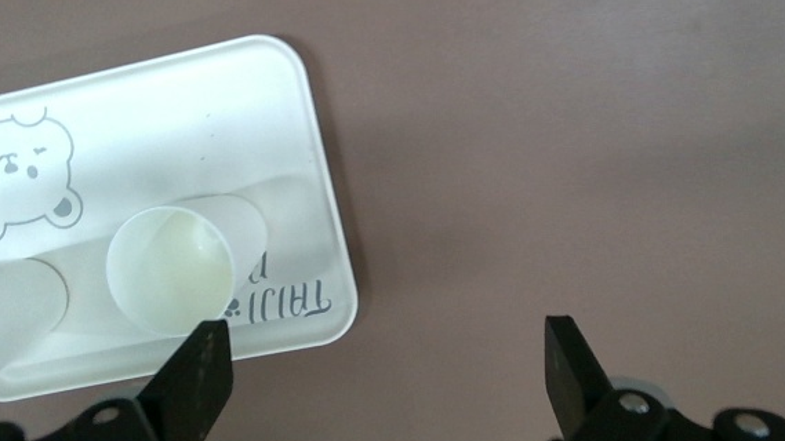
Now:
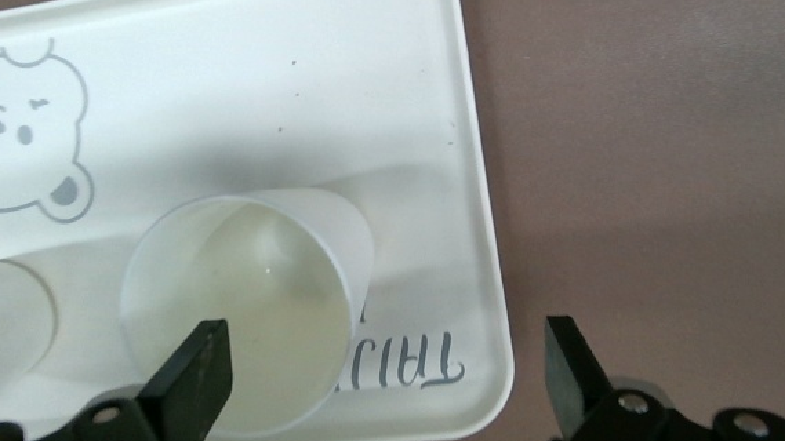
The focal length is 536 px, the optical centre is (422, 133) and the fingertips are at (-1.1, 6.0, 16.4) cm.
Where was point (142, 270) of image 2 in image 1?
[117, 256]
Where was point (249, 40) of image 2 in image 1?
[177, 102]
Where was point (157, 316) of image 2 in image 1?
[131, 285]
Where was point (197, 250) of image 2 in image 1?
[151, 239]
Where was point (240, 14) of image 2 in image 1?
[170, 86]
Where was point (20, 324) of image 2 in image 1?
[43, 300]
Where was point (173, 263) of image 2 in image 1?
[135, 248]
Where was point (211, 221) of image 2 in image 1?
[158, 221]
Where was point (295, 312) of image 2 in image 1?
[219, 274]
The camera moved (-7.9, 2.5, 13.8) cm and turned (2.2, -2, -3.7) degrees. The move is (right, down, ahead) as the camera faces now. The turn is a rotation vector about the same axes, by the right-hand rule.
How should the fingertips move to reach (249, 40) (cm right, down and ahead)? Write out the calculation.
Same point in image 1: (177, 102)
Lens distortion: small
Corrected for the turn = (177, 102) rotated by (-2.2, 2, 3.7) degrees = (202, 108)
Disparity in y = 108 - 40 = 68 px
Pixels from centre = 108 - 133 = -25 px
Depth = (focal length · move down - pixels from centre · move ahead) / disparity = (536 · 2.5 - (-25) · 13.8) / 68 = (1340 - (-345)) / 68 = 1685 / 68 = 24.8 cm
Right of the camera = (x - centre x) · depth / focal length = (249 - 422) · 24.8 / 536 = -8.0 cm
Down from the camera = (y - centre y) · depth / focal length = (40 - 133) · 24.8 / 536 = -4.3 cm
From the fingertips = (right, down, depth) - fingertips = (-8.0, -4.3, 24.8) - (-1.1, 6.0, 16.4) = (-6.9, -10.3, 8.4) cm
Between the fingers? no
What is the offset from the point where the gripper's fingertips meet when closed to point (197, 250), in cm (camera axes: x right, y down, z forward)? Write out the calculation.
Same point in image 1: (151, 239)
Lens distortion: small
Corrected for the turn = (151, 239) rotated by (-2.2, 2, 3.7) degrees = (165, 242)
Disparity in x = 165 - 197 = -32 px
Pixels from centre = 165 - 422 = -257 px
Depth = (focal length · move right - pixels from centre · move ahead) / disparity = (536 · (-7.9) - (-257) · 13.8) / (-32) = (-4234.4 - (-3546.6)) / (-32) = -687.8 / (-32) = 21.5 cm
Right of the camera = (x - centre x) · depth / focal length = (197 - 422) · 21.5 / 536 = -9.0 cm
Down from the camera = (y - centre y) · depth / focal length = (250 - 133) · 21.5 / 536 = 4.7 cm
From the fingertips = (right, down, depth) - fingertips = (-9.0, 4.7, 21.5) - (-1.1, 6.0, 16.4) = (-7.9, -1.3, 5.1) cm
Between the fingers? no
